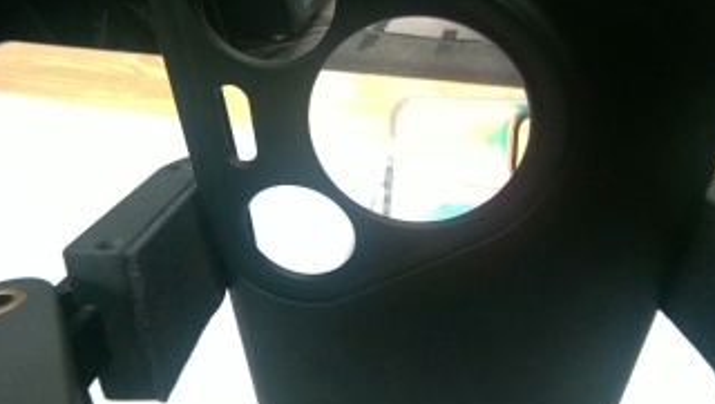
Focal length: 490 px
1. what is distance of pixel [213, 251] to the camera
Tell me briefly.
Pixel [213, 251] sits 0.088 meters from the camera.
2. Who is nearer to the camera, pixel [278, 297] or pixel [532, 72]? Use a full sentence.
Of pixel [278, 297] and pixel [532, 72], the lower depth value goes to pixel [532, 72].
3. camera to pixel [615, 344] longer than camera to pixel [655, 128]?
Yep
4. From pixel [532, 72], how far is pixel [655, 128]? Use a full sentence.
A straight line from pixel [532, 72] to pixel [655, 128] would be 0.020 meters long.
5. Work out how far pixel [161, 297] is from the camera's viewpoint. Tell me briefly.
The camera's distance to pixel [161, 297] comes out to 0.074 meters.
